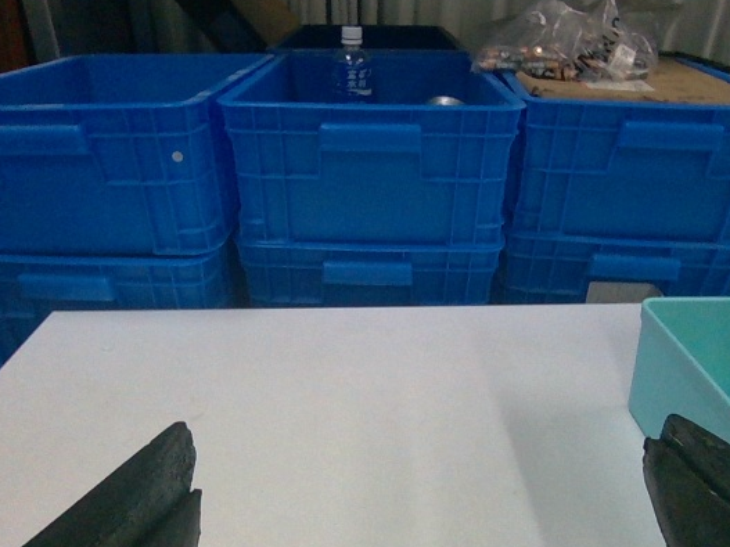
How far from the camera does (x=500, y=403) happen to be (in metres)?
0.47

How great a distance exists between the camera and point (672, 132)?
0.58m

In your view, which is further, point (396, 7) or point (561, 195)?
point (396, 7)

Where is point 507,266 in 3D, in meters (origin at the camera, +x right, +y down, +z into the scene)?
(0.176, -0.008, 0.689)

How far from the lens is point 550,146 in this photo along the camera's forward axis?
0.62 m

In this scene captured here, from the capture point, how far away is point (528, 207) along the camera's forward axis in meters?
0.65

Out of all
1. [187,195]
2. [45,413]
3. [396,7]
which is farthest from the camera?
[396,7]

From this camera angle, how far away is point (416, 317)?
594mm

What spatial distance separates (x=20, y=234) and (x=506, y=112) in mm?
521

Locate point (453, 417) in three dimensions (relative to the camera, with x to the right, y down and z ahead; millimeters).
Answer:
(73, 119, 455)

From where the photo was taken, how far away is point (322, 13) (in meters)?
1.88

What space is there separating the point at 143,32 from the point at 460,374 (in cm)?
103.7

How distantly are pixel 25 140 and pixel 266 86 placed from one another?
12.11 inches

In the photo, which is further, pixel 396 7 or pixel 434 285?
pixel 396 7

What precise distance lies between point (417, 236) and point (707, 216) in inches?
13.19

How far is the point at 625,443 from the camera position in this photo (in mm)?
424

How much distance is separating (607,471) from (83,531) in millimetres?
406

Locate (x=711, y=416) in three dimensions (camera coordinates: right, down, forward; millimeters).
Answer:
(214, 88, 335)

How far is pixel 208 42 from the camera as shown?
4.546ft

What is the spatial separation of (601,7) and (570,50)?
0.309ft

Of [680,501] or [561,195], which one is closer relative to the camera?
[680,501]

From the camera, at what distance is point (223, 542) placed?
352 mm

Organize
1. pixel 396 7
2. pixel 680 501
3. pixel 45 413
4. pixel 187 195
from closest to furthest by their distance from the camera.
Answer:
1. pixel 680 501
2. pixel 45 413
3. pixel 187 195
4. pixel 396 7
